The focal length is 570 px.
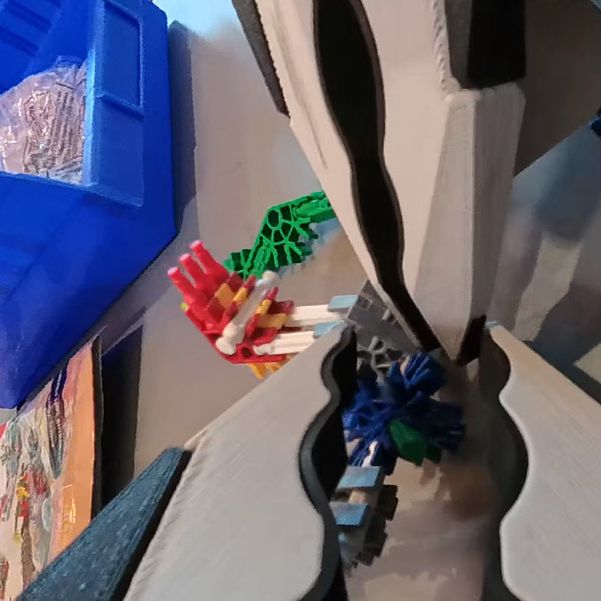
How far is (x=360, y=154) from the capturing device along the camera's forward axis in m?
0.133

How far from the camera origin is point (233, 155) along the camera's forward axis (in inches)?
12.70

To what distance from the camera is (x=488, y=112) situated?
0.099 meters

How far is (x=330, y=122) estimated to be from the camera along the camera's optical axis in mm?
133

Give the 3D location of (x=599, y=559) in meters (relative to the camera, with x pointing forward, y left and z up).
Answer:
(0.064, -0.038, -0.033)

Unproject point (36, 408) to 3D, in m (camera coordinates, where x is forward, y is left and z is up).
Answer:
(0.418, 0.168, -0.076)

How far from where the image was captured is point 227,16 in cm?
37.6

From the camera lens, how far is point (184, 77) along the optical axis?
1.324 ft

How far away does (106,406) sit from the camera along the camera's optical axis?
37.1 centimetres

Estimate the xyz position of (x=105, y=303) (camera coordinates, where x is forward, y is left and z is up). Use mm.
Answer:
(398, 116, -7)

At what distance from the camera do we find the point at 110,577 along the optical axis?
0.074 meters

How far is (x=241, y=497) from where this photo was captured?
0.084 meters
